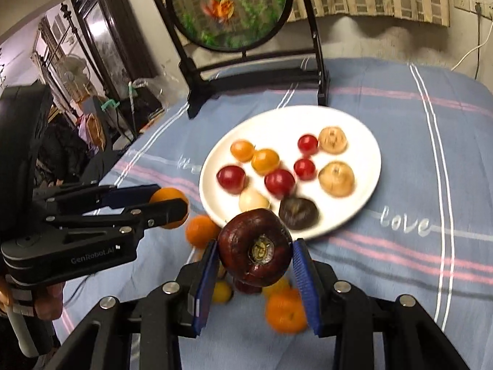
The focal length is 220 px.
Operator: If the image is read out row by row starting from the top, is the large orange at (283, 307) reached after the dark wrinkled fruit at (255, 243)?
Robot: yes
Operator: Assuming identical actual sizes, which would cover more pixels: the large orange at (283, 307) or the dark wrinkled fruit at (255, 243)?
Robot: the dark wrinkled fruit
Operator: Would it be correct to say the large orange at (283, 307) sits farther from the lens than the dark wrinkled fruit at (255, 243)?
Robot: yes
